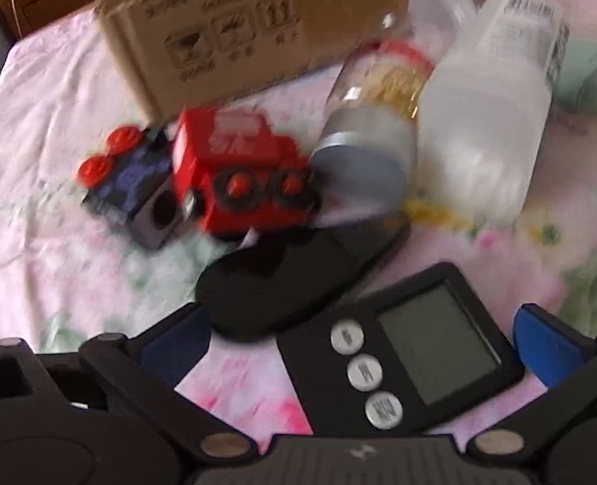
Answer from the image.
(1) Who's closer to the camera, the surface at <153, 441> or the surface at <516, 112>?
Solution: the surface at <153, 441>
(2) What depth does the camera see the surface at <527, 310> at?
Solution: 12.3 cm
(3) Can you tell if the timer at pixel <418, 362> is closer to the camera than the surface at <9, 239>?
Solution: yep
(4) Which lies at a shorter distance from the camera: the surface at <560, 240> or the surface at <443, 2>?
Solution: the surface at <560, 240>
